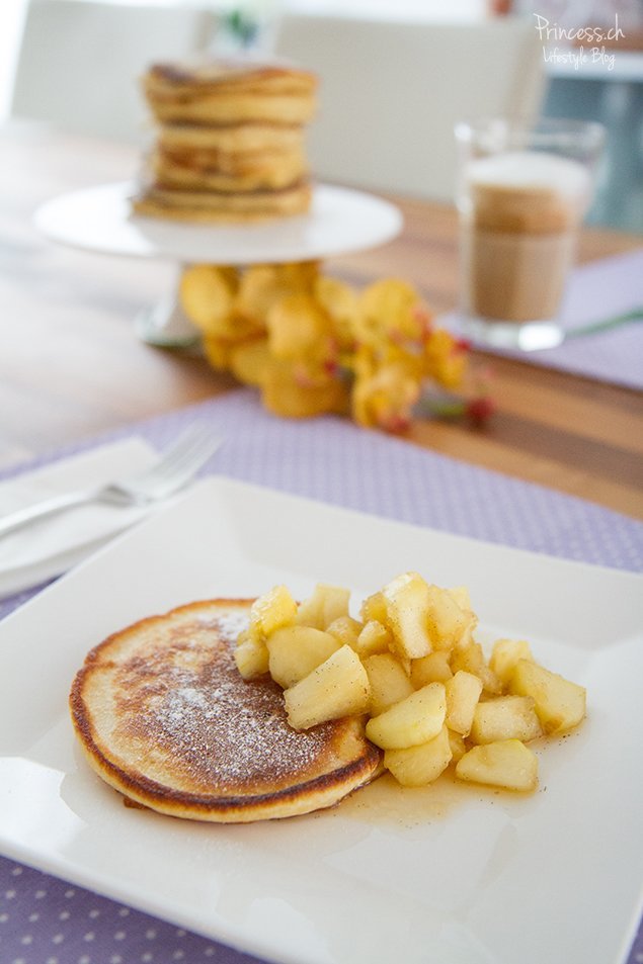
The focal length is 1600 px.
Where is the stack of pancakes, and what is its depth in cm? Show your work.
Location: (228, 141)
Edge pixels: (133, 199), (315, 90)
Size in pixels = sqrt((315 - 133)**2 + (199 - 90)**2) = 212 px
Physical size ~ 13.3 cm
Distance = focal length * physical size / size in pixels = 1600 * 13.3 / 212 = 100.4 cm
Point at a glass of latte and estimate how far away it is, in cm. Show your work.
Location: (520, 225)
Edge pixels: (504, 346), (535, 125)
Size in pixels = sqrt((535 - 504)**2 + (346 - 125)**2) = 223 px
Physical size ~ 14.1 cm
Distance = focal length * physical size / size in pixels = 1600 * 14.1 / 223 = 101.2 cm
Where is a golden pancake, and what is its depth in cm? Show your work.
Location: (207, 724)
Edge pixels: (82, 670), (355, 788)
Size in pixels = sqrt((355 - 82)**2 + (788 - 670)**2) = 297 px
Physical size ~ 11.4 cm
Distance = focal length * physical size / size in pixels = 1600 * 11.4 / 297 = 61.4 cm
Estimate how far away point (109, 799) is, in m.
0.594
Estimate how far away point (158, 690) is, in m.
0.631
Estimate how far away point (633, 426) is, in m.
0.900
